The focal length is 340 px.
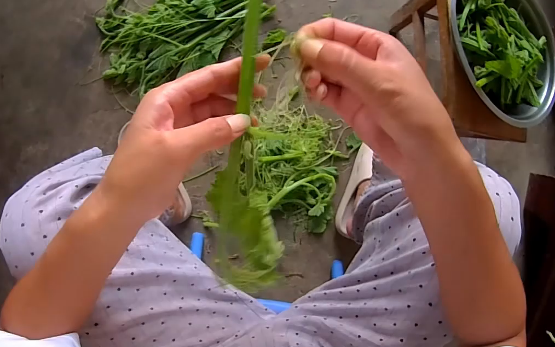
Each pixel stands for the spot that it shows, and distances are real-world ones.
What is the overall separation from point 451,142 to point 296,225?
2.037ft

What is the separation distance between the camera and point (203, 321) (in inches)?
16.29

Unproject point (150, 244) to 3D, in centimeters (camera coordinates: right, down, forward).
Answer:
(-16.6, 9.5, 41.5)

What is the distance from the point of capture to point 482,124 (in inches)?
19.71

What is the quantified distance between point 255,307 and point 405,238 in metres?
0.252

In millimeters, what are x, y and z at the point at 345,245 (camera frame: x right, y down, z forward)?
(170, 174, 805)

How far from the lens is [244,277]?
0.311m

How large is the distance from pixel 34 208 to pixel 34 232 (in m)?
0.028

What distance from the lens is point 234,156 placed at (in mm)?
246

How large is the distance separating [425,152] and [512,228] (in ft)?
0.614

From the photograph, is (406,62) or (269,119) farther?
(269,119)

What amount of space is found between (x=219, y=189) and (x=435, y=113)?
16.7cm

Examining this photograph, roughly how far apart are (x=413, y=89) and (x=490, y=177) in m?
0.210

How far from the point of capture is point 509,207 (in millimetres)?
286

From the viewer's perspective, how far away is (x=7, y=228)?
0.262 meters

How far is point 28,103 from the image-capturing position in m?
0.678

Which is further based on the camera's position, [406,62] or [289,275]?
[289,275]

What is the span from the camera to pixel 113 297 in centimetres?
32.3

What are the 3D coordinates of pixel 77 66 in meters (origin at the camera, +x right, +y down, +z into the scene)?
(-0.465, -0.263, 0.672)

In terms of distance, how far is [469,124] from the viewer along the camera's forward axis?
0.505 metres
